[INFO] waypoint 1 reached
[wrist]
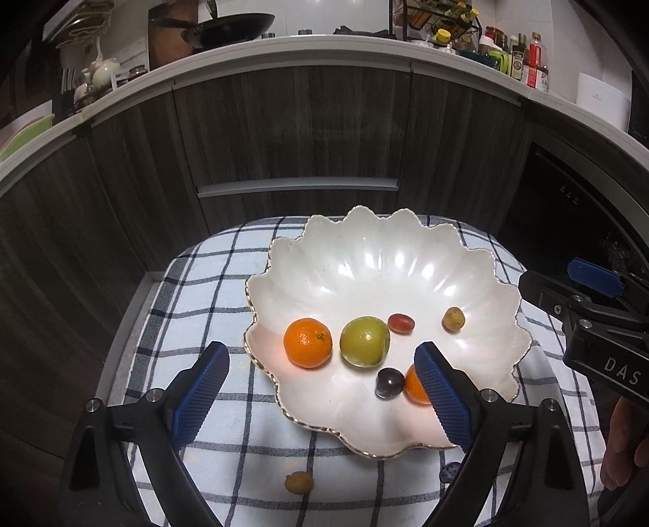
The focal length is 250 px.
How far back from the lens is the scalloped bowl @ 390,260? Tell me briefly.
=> Around 12.6 inches.
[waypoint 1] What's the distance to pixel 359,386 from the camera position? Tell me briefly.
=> Looks like 8.6 inches.
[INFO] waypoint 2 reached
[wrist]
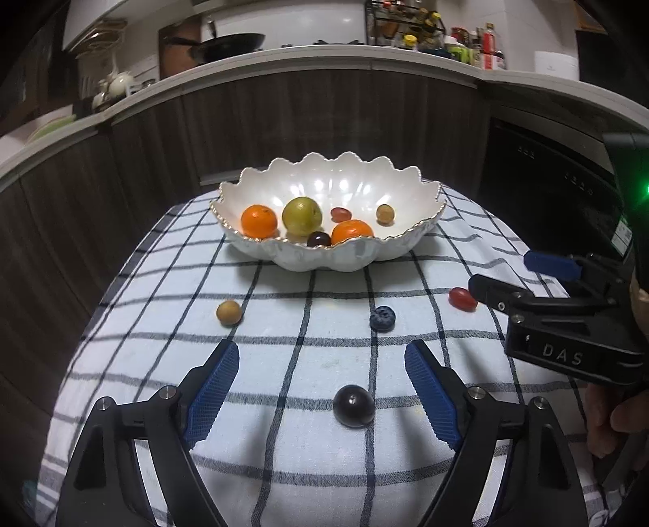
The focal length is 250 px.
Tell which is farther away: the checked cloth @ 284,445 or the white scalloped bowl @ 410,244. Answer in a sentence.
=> It's the white scalloped bowl.
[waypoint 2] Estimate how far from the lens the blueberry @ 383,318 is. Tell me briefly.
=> Somewhere near 7.7 inches.
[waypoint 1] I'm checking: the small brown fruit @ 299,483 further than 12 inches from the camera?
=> no
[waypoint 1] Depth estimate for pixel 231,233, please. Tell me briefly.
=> Depth: 15.3 inches.
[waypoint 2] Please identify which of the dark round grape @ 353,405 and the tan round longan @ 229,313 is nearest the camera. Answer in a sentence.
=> The dark round grape is in front.
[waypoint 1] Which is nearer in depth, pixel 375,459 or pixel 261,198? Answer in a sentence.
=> That's pixel 375,459.
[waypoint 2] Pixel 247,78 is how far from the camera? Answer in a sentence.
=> Pixel 247,78 sits about 21.2 inches away.
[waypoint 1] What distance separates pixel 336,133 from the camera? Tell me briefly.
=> Roughly 21.5 inches.
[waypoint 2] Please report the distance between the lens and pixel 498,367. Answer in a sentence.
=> The camera is 6.1 inches from pixel 498,367.
